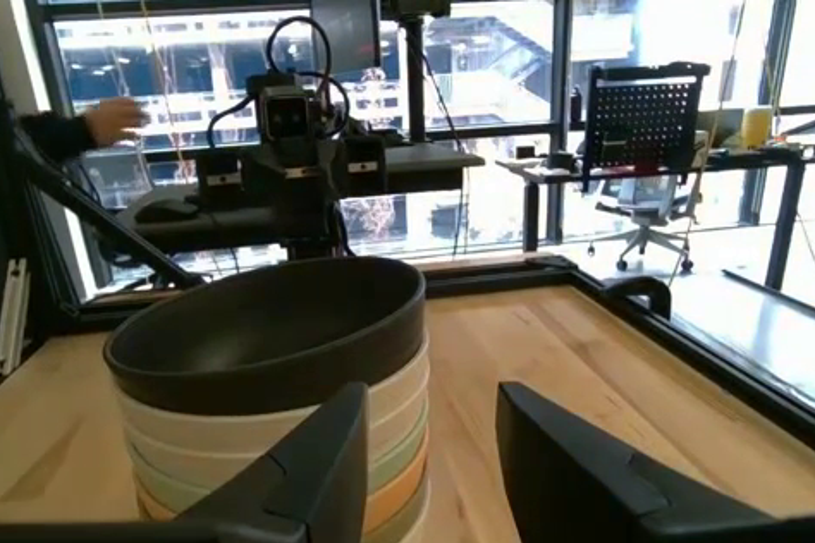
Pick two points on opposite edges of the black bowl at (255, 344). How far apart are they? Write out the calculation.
Real size: about 13.1 cm
Opposite edges: (110, 368), (422, 311)
Size in pixels = sqrt((422 - 110)^2 + (368 - 311)^2) = 317 px
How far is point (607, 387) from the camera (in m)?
0.543
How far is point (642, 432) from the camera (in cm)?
46.8
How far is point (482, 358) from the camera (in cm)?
62.2
